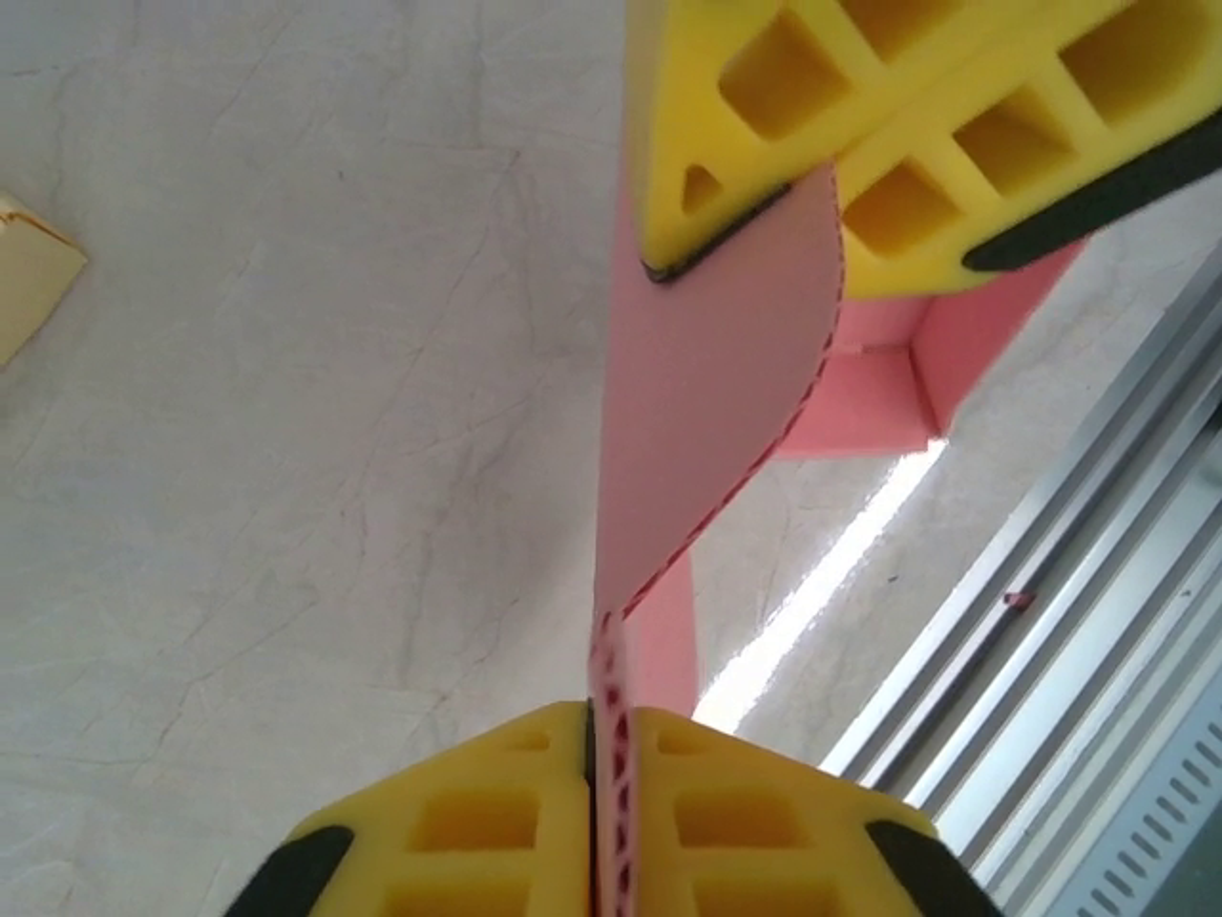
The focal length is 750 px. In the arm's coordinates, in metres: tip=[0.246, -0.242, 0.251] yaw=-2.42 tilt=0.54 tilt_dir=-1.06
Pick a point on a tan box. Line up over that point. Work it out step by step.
Tan box: at (41, 258)
Spot straight below the gripper: (536, 582)
Gap right in the picture ≈ -0.189 m
Gap up in the picture ≈ 0.127 m
Picture right, in the arm's axes = (cos(yaw), sin(yaw)) = (cos(-2.42), sin(-2.42)) = (-0.751, -0.661)
Picture up, in the arm's axes = (-sin(yaw), cos(yaw)) = (0.661, -0.751)
Move = gap right × picture right + gap up × picture up = -0.189 × (-0.751, -0.661) + 0.127 × (0.661, -0.751) = (0.226, 0.030) m
Goal = tip + move = (0.246, -0.242) + (0.226, 0.030) = (0.472, -0.212) m
Length of the move = √(0.226² + 0.030²) = 0.228 m
Lined up before moving (within 0.02 m)? 0.228 ≥ 0.02, so no
